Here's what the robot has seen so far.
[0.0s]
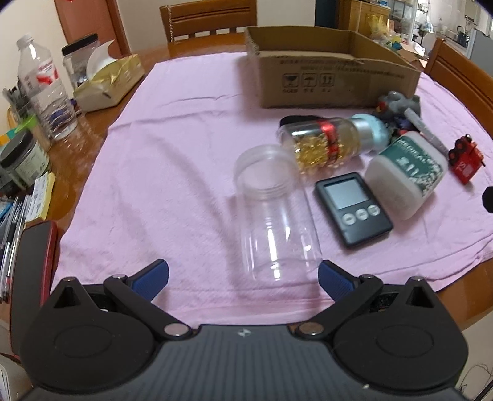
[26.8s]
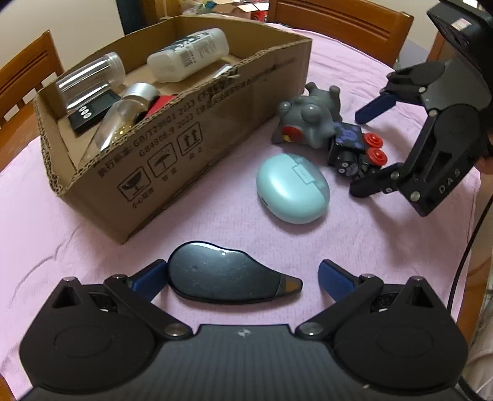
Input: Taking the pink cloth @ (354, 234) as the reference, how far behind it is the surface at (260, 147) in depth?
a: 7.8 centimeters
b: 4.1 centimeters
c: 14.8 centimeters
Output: b
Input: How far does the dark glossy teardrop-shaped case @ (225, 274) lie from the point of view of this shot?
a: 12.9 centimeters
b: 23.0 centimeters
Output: a
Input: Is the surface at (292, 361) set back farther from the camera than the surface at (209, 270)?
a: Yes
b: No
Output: b
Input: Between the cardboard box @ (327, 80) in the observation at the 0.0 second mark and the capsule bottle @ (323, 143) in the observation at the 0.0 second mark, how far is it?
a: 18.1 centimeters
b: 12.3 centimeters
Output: b
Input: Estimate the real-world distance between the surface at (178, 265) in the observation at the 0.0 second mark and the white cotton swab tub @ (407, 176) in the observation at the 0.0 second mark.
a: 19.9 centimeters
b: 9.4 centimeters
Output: a
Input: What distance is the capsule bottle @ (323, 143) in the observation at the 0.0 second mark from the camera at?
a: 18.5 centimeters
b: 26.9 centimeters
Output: a
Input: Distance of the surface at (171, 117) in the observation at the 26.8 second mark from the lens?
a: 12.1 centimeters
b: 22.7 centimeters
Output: a
